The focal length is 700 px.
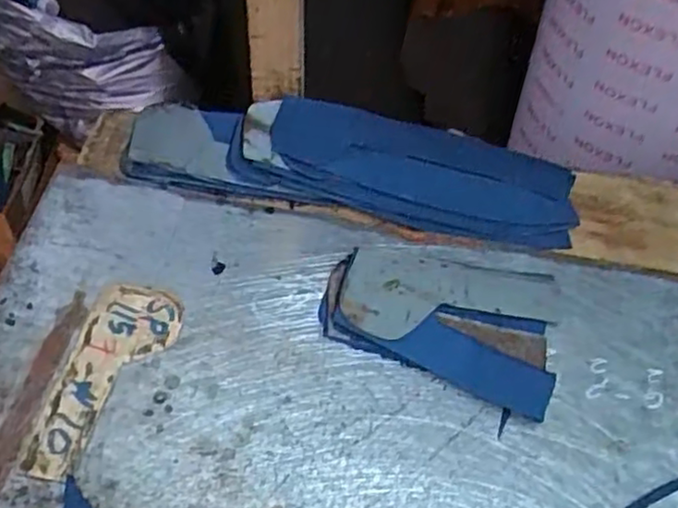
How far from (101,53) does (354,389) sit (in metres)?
0.988

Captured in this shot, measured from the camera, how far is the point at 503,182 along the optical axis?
499 mm

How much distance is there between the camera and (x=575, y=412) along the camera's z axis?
16.47 inches

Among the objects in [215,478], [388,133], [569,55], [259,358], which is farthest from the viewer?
[569,55]

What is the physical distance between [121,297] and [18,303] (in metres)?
0.064

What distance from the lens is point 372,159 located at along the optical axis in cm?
49.0

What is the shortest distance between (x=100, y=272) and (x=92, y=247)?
0.067ft

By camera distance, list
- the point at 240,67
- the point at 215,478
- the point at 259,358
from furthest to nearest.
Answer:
1. the point at 240,67
2. the point at 259,358
3. the point at 215,478

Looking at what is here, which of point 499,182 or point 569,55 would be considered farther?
point 569,55

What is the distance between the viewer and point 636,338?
447 mm

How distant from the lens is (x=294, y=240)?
1.587ft

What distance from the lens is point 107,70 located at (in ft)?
4.010

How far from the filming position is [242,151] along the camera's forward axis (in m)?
0.484

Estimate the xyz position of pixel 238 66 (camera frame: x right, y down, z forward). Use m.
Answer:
(-0.190, -0.356, 1.330)

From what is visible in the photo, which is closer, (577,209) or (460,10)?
(577,209)

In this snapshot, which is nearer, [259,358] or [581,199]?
[259,358]

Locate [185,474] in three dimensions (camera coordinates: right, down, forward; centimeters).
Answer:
(-8.5, 12.2, 38.8)

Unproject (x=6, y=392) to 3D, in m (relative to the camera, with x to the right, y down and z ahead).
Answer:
(-0.193, 0.080, 0.407)

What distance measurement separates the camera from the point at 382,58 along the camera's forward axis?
1327 millimetres

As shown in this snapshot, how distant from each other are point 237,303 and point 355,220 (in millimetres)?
104

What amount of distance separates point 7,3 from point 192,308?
927 mm

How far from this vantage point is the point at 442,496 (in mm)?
387

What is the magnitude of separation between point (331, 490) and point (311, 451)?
25 mm
